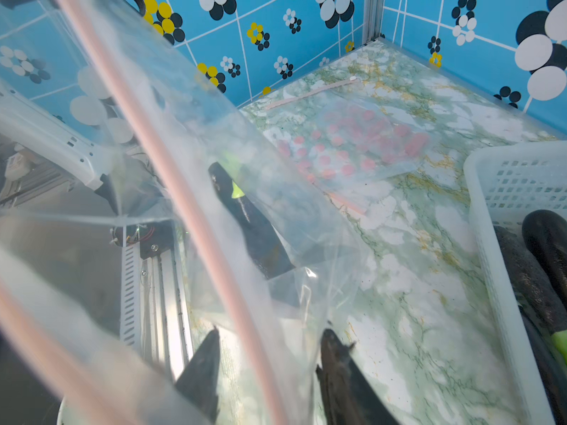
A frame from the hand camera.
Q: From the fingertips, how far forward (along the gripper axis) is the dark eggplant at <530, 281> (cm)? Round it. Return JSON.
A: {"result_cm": 16}
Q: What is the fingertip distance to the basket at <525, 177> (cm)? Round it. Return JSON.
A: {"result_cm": 43}
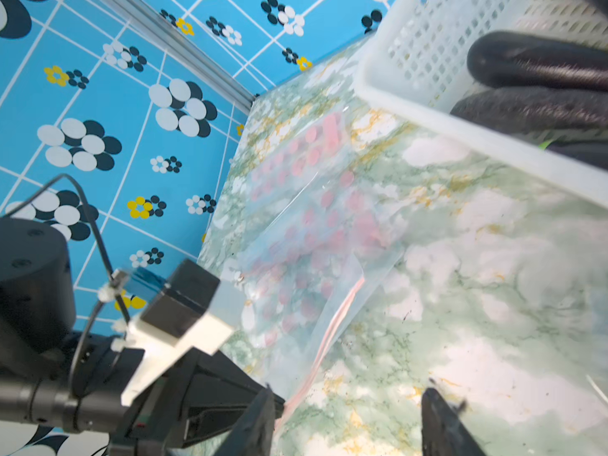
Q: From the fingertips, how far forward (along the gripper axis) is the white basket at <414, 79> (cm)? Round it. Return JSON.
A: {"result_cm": 28}
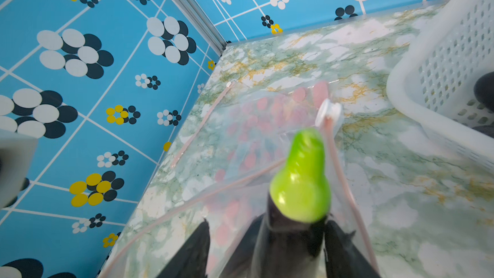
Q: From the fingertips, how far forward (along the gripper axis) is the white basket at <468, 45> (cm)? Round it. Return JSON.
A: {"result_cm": 17}
